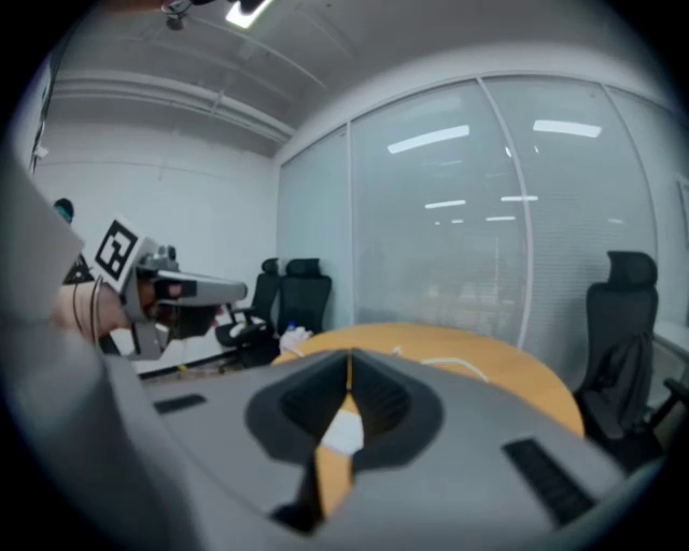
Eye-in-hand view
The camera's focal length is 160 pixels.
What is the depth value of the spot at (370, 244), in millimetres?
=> I'd say 1093mm.
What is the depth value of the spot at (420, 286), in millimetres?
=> I'd say 908mm.
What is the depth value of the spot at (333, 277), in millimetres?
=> I'd say 1327mm.
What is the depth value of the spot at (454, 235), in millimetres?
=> I'd say 773mm.
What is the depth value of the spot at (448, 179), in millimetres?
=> I'd say 758mm.
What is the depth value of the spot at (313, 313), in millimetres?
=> I'd say 1245mm.
